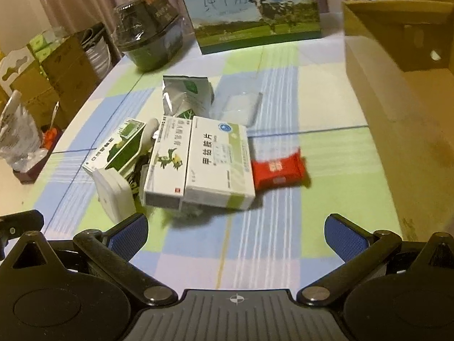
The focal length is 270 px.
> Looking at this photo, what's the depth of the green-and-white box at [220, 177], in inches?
10.9 inches.
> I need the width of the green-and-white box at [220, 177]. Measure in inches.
It measures about 2.7 inches.
